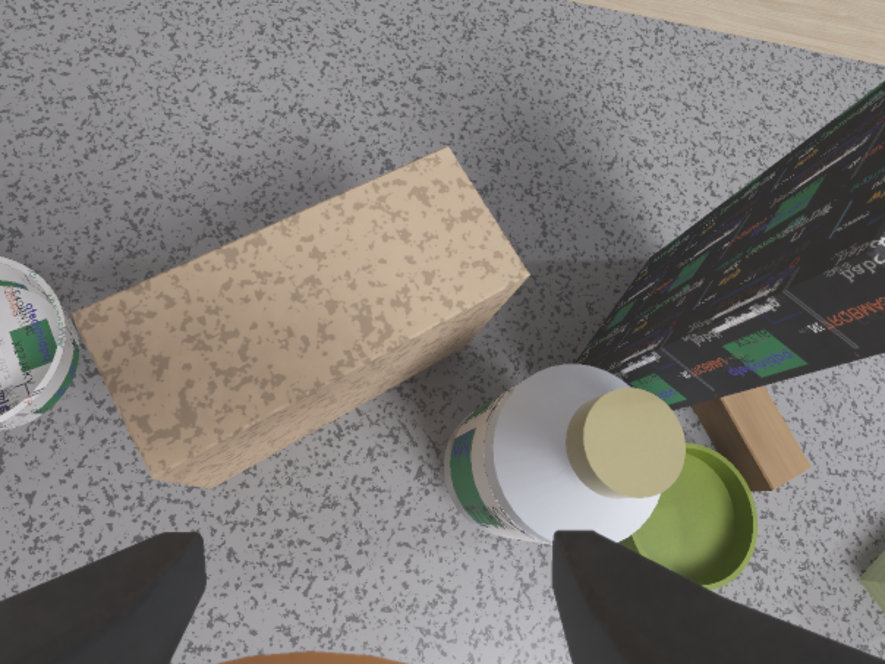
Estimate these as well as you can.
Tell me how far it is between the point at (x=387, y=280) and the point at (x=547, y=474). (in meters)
0.077
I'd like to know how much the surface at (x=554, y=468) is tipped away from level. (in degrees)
55
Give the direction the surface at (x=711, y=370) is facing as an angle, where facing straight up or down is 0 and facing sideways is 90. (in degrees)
90
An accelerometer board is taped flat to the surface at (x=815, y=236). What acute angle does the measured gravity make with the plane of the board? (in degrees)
0
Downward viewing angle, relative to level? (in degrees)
71
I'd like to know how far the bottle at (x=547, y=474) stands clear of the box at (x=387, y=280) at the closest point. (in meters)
0.028
